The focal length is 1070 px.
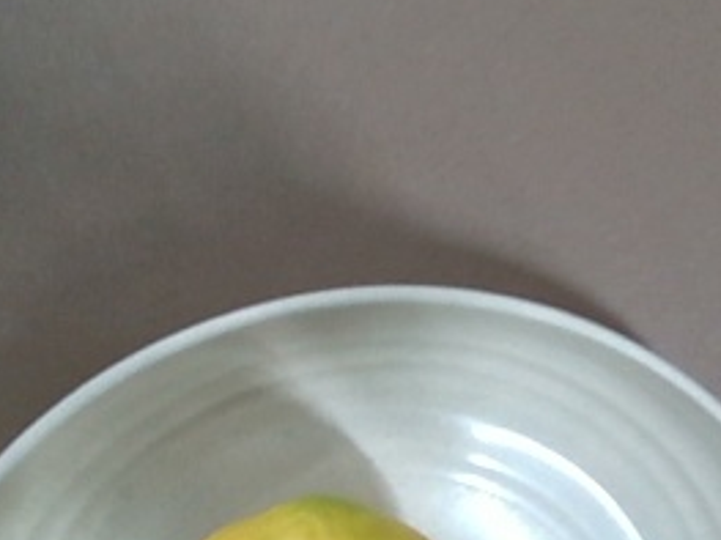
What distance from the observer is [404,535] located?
0.192m

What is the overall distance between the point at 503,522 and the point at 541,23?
10.5 cm

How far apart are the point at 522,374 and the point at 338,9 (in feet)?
0.268

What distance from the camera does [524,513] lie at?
0.737 ft

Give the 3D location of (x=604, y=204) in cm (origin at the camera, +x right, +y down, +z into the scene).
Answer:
(5.2, -1.4, 22.5)

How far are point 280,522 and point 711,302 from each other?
4.23 inches

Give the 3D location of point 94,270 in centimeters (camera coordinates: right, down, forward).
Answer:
(-5.2, 0.0, 21.9)

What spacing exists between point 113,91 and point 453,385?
0.088m

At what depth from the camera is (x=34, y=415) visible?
22.2 cm

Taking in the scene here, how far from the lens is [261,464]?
0.713 ft

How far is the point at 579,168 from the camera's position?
0.223 m

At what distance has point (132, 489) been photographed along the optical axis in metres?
0.213

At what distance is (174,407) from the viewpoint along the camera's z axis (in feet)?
0.678

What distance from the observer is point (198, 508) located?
0.714ft

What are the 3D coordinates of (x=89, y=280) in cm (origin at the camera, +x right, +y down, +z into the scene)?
(-5.4, 0.2, 21.9)

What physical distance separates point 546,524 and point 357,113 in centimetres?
9.6

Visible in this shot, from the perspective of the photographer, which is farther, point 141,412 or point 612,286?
point 612,286

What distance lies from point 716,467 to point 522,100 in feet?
0.287

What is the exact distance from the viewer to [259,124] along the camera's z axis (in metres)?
0.217
